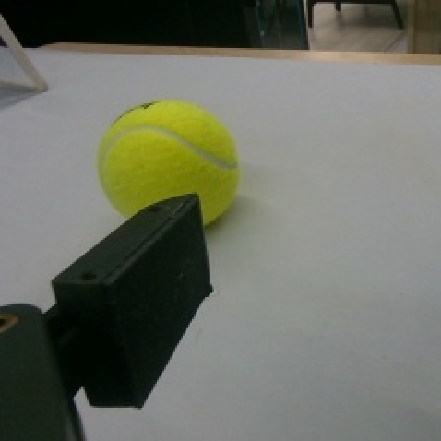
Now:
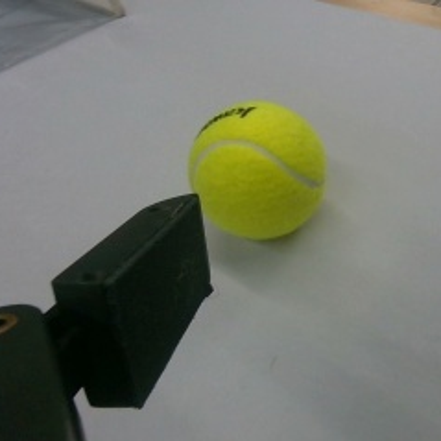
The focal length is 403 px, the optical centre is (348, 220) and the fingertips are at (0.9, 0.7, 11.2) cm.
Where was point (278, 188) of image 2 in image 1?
[186, 165]
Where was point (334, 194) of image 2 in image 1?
[257, 189]
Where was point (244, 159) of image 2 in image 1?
[148, 141]
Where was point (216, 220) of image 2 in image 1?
[129, 207]
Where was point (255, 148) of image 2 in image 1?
[158, 131]
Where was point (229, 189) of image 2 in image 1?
[137, 171]
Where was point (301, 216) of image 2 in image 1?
[217, 198]
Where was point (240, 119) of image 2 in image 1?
[143, 110]
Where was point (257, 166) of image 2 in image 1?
[161, 146]
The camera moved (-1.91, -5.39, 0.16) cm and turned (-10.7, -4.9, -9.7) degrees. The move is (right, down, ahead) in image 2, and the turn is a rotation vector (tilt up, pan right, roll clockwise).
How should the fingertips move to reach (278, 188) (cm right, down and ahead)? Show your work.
In image 1: (186, 165)
Lens distortion: small
Without the rotation = (186, 165) rotated by (10.7, 4.9, 9.7) degrees = (236, 64)
Shift in y = 64 - 188 = -124 px
Pixels from centre = 64 - 220 = -156 px
Depth = (focal length * move down - pixels from centre * move ahead) / shift = (403 * (-5.39) - (-156) * 0.16) / (-124) = (-2172.17 - (-24.96)) / (-124) = -2147.21 / (-124) = 17.3 cm
Right of the camera = (x - centre x) * depth / focal length = (278 - 348) * 17.3 / 403 = -3.0 cm
Down from the camera = (y - centre y) * depth / focal length = (188 - 220) * 17.3 / 403 = -1.4 cm
From the fingertips = (right, down, depth) - fingertips = (-3.0, -1.4, 17.3) - (0.9, 0.7, 11.2) = (-3.9, -2.1, 6.1) cm
Between the fingers? no
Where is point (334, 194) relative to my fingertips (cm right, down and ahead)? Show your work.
In image 1: (257, 189)
Lens distortion: small
Without the rotation = (257, 189) rotated by (10.7, 4.9, 9.7) degrees = (303, 100)
Shift in y = 100 - 194 = -94 px
Pixels from centre = 100 - 220 = -120 px
Depth = (focal length * move down - pixels from centre * move ahead) / shift = (403 * (-5.39) - (-120) * 0.16) / (-94) = (-2172.17 - (-19.2)) / (-94) = -2152.97 / (-94) = 22.9 cm
Right of the camera = (x - centre x) * depth / focal length = (334 - 348) * 22.9 / 403 = -0.8 cm
Down from the camera = (y - centre y) * depth / focal length = (194 - 220) * 22.9 / 403 = -1.5 cm
From the fingertips = (right, down, depth) - fingertips = (-0.8, -1.5, 22.9) - (0.9, 0.7, 11.2) = (-1.7, -2.2, 11.7) cm
Between the fingers? no
